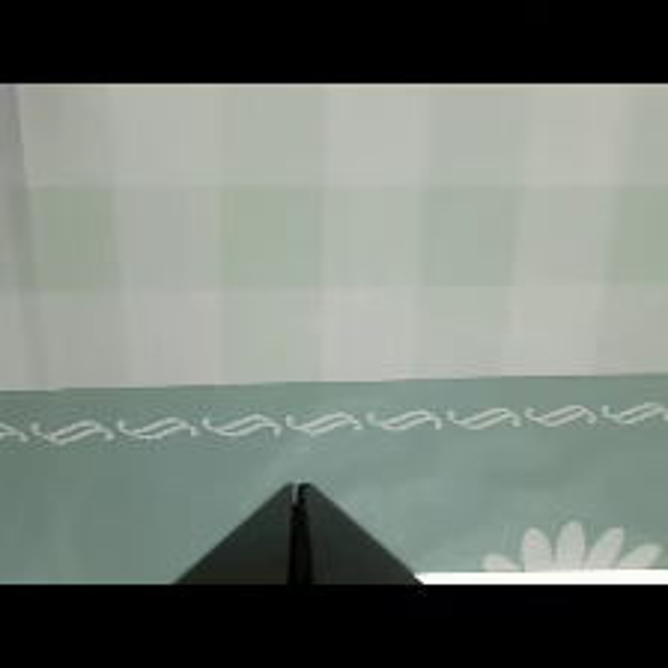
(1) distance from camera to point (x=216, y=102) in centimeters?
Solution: 26.9 cm
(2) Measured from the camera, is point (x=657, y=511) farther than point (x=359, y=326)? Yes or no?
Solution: Yes
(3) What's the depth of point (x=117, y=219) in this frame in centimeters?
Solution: 27.7 cm
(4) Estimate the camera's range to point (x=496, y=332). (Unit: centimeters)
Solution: 31.1 cm
